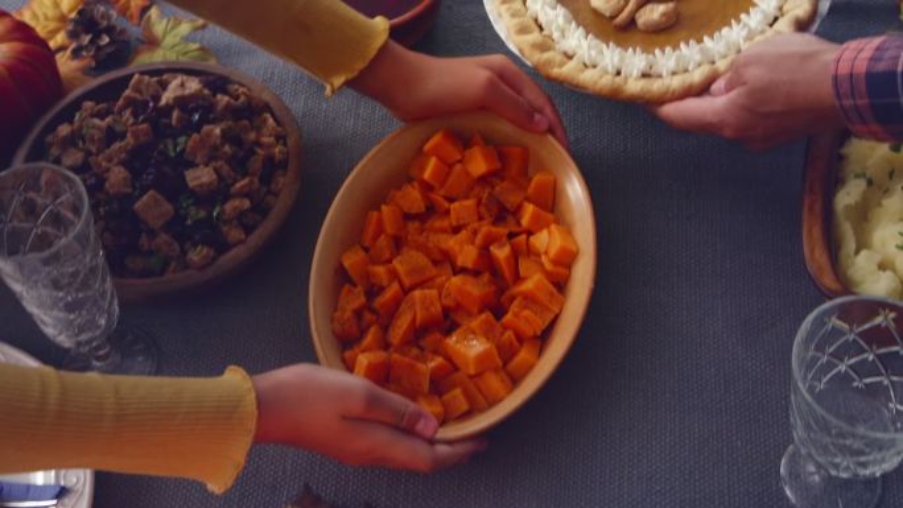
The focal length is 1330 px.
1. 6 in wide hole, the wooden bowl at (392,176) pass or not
No.
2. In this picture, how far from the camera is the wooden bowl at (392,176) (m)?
1.137 m.
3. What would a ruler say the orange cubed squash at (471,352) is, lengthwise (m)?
0.047 m.
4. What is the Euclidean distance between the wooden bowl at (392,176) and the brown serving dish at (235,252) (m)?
0.148 m.
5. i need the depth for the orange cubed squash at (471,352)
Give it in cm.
102.0 cm.
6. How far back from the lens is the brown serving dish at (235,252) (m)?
1.106 m.
